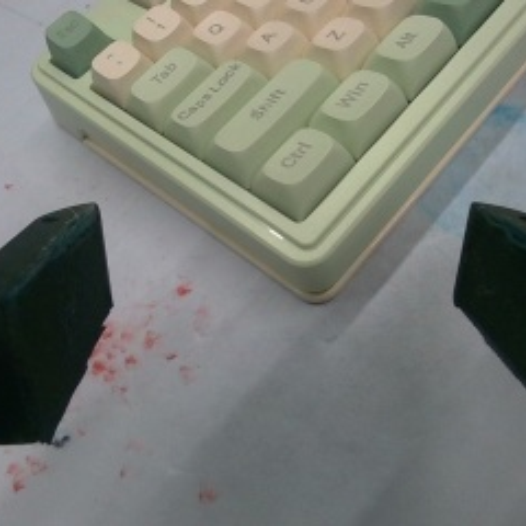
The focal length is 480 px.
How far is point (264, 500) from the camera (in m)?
0.112
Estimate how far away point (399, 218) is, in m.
0.135
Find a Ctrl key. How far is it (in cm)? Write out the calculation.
Position in the image: (307, 165)
Edges: (273, 204), (332, 139)
Size in the image = sqrt((332 - 273)**2 + (204 - 139)**2) = 88 px
True size ~ 2.2 cm
Depth = focal length * true size / size in the image = 480 * 2.2 / 88 = 12.0 cm
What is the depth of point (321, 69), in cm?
13.2
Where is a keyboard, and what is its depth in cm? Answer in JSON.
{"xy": [286, 112], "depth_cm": 12.8}
